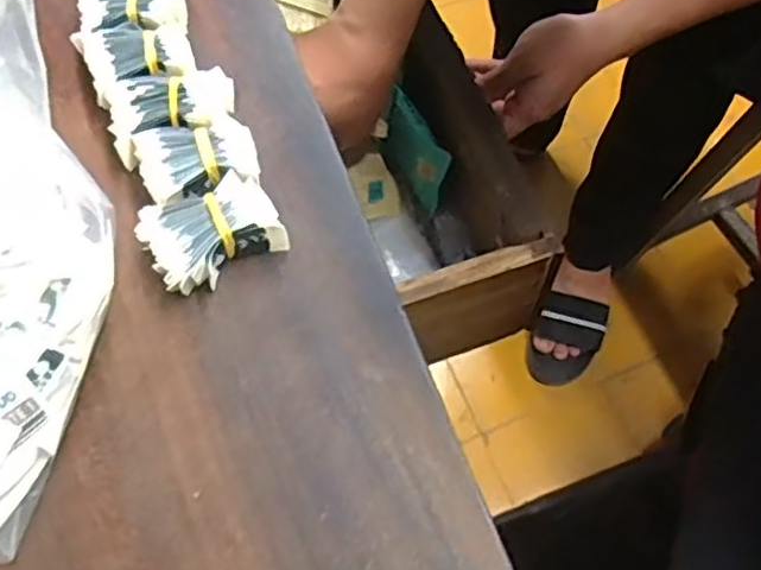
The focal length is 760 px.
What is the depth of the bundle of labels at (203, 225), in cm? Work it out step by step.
Opposite edges: (151, 265), (273, 204)
Physical span ≈ 6.3 cm
Apparent span = √((273 − 151)² + (265 − 204)²) = 136 px
Depth = focal length × physical span ÷ apparent span = 760 × 6.3 ÷ 136 = 35.2 cm
